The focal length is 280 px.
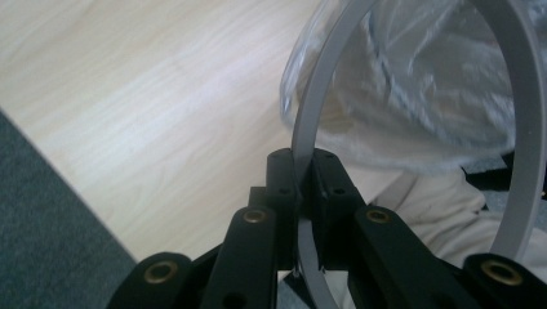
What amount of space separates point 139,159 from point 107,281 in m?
0.861

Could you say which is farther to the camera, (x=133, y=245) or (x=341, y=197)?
(x=133, y=245)

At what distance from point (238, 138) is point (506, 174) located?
59.4cm

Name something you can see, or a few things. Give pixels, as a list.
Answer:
- ring [307, 122]

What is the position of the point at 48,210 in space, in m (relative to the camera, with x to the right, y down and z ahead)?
(-0.783, 0.198, 0.967)

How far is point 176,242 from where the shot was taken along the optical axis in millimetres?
418

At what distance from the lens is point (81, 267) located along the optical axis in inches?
39.05

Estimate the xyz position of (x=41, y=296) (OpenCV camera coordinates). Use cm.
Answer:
(-80.7, 50.1, 97.1)

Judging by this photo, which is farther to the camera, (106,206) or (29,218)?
(29,218)

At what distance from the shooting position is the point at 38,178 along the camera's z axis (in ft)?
3.145

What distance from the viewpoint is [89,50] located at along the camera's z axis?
389 mm

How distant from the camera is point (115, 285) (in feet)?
3.333

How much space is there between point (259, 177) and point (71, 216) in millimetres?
897

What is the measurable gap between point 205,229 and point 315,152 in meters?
0.356

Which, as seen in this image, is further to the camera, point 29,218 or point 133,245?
point 29,218

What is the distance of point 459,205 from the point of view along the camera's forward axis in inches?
21.89

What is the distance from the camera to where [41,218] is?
0.964 metres

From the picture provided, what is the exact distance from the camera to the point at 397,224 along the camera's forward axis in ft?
0.224
